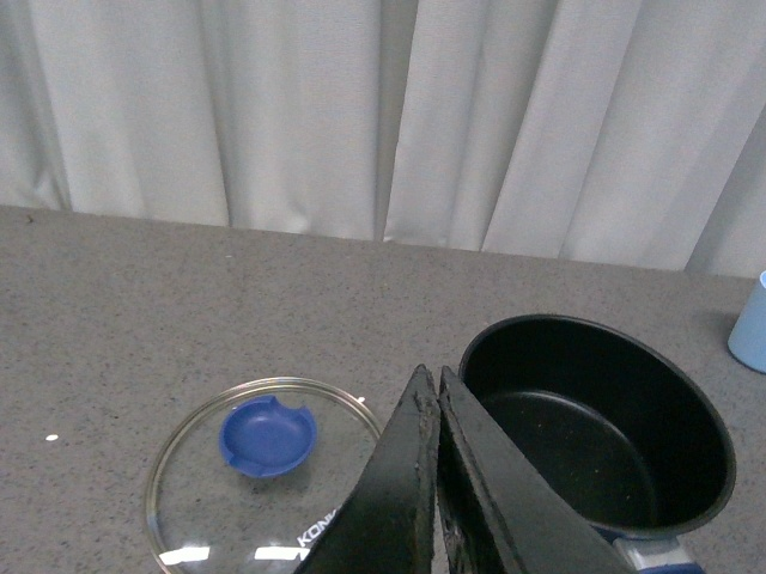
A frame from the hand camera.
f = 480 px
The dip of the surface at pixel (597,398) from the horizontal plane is 82 degrees.
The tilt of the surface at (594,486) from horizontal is 4 degrees.
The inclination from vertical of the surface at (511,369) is 3 degrees.
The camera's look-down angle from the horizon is 36 degrees.
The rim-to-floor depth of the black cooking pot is 0.082 m.
